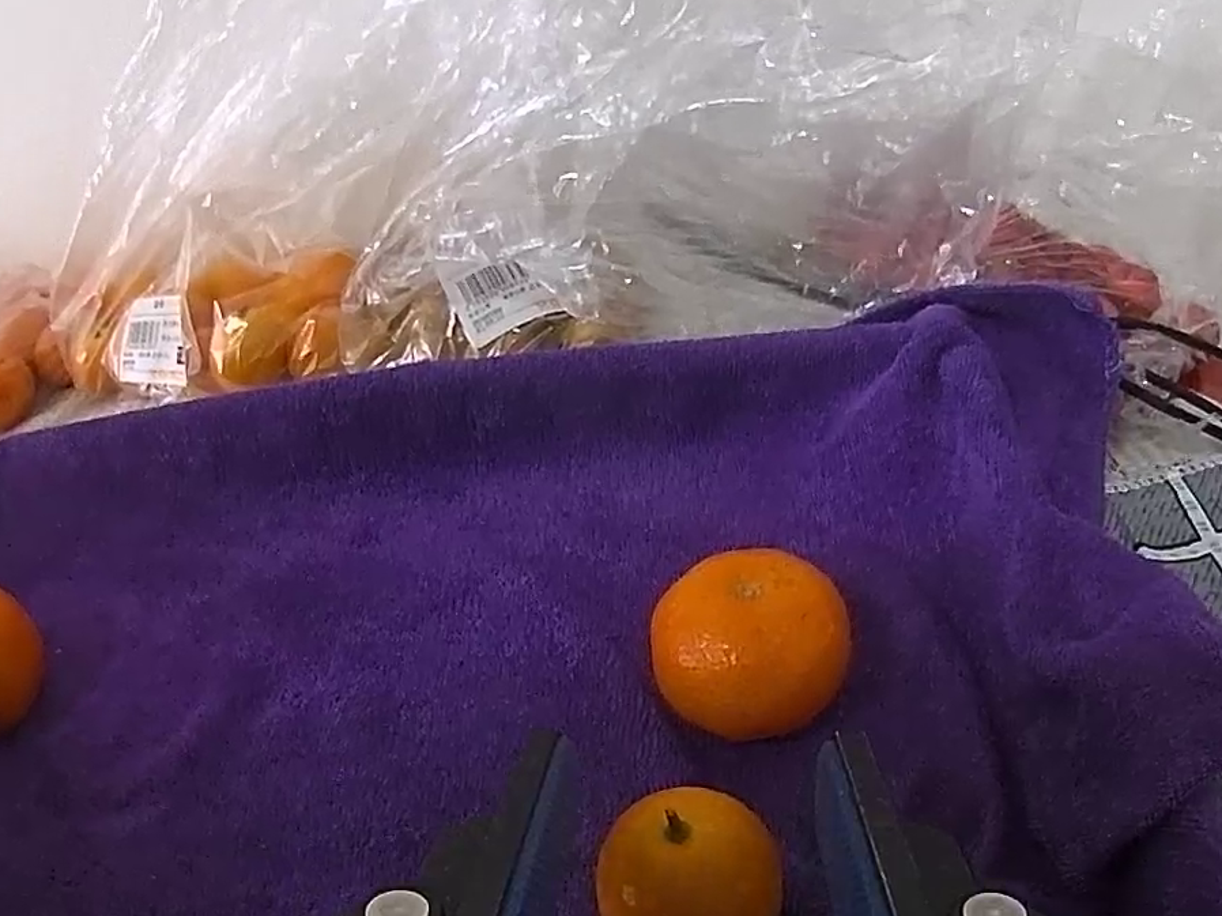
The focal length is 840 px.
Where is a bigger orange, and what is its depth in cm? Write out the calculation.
Position in the image: (753, 641)
Opposite edges: (651, 652), (853, 637)
Apparent span = √((853 - 651)² + (652 - 637)²) = 203 px
Physical span ≈ 4.0 cm
Depth = focal length · physical span / apparent span = 840 · 4.0 / 203 = 16.6 cm
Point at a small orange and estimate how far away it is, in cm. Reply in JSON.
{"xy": [691, 884], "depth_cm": 11.8}
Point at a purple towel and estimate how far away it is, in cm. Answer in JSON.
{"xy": [406, 541], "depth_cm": 21.8}
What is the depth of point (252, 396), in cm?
22.4
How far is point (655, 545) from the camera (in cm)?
21.1
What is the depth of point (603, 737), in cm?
16.9
